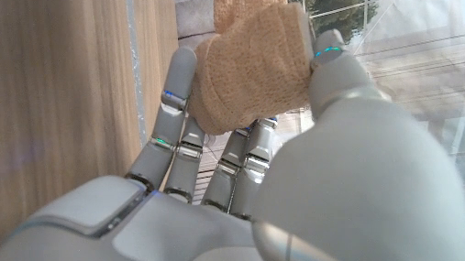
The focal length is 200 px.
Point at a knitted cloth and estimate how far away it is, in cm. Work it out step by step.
Pixel: (251, 81)
Opposite edges: (193, 88), (310, 47)
Apparent size = sqrt((310 - 193)**2 + (88 - 47)**2) = 124 px
Physical size ~ 6.2 cm
Depth = focal length * physical size / apparent size = 200 * 6.2 / 124 = 10.0 cm
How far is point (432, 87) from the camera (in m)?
0.48
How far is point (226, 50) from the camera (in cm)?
10.4
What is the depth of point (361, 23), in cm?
46.8
